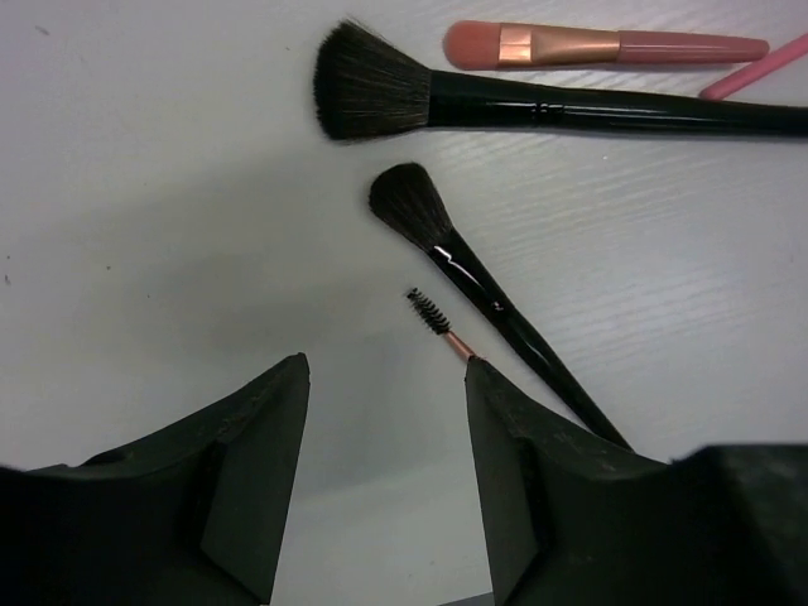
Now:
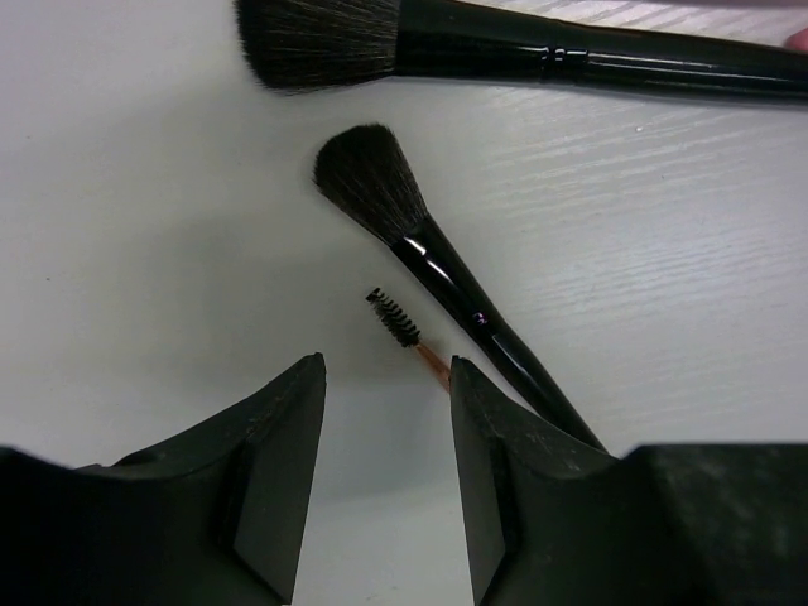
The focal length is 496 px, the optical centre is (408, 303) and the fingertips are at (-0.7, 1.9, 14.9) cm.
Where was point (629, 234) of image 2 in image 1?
[606, 237]
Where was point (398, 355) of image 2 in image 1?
[431, 342]
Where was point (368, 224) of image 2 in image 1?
[411, 235]
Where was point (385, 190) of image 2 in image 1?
[422, 209]
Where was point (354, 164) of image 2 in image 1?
[400, 191]
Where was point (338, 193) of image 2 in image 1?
[389, 212]
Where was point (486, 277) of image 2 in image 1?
[500, 275]
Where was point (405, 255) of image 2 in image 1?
[438, 259]
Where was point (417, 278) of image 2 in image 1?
[448, 277]
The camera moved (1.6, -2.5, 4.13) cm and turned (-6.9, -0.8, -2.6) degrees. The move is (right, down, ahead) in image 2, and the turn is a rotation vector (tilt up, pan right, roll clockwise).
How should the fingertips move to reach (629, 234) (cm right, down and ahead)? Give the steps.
Same point in image 1: (606, 237)
Lens distortion: small
With the camera's turn undone = (606, 237) rotated by (6.9, 0.8, 2.6) degrees = (623, 184)
Shift in y = 184 - 234 = -50 px
Pixels from centre = 184 - 303 = -119 px
Depth = (focal length * move down - pixels from centre * move ahead) / shift = (496 * (-2.5) - (-119) * 4.13) / (-50) = (-1240 - (-491.47)) / (-50) = -748.53 / (-50) = 15.0 cm
Right of the camera = (x - centre x) * depth / focal length = (629 - 408) * 15.0 / 496 = 6.7 cm
Down from the camera = (y - centre y) * depth / focal length = (234 - 303) * 15.0 / 496 = -2.1 cm
Offset = (right, down, depth) - fingertips = (6.7, -2.1, 15.0) - (-0.7, 1.9, 14.9) = (7.4, -4.0, 0.1) cm
Would the fingertips close on that exact spot? no
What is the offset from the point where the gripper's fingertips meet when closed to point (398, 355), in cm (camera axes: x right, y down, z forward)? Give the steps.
Same point in image 1: (431, 342)
Lens distortion: small
With the camera's turn undone = (431, 342) rotated by (6.9, 0.8, 2.6) degrees = (437, 283)
Shift in y = 283 - 355 = -72 px
Pixels from centre = 283 - 303 = -20 px
Depth = (focal length * move down - pixels from centre * move ahead) / shift = (496 * (-2.5) - (-20) * 4.13) / (-72) = (-1240 - (-82.6)) / (-72) = -1157.4 / (-72) = 16.1 cm
Right of the camera = (x - centre x) * depth / focal length = (398 - 408) * 16.1 / 496 = -0.3 cm
Down from the camera = (y - centre y) * depth / focal length = (355 - 303) * 16.1 / 496 = 1.7 cm
Offset = (right, down, depth) - fingertips = (-0.3, 1.7, 16.1) - (-0.7, 1.9, 14.9) = (0.4, -0.2, 1.2) cm
Would the fingertips close on that exact spot? maybe
